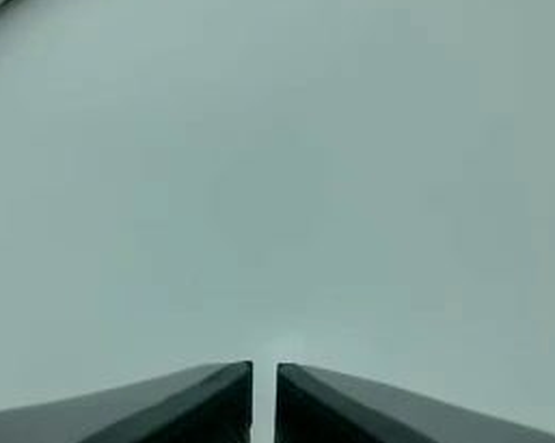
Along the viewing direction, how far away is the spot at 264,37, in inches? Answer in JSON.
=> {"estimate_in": 15.7}
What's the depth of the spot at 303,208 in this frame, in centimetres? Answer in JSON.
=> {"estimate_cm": 28.5}
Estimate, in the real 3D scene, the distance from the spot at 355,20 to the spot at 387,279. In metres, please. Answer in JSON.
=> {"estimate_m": 0.321}
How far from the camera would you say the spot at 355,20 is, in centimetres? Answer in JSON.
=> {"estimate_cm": 36.3}
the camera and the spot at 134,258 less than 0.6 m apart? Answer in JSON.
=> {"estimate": true}
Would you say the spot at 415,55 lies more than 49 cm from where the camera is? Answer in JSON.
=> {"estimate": false}
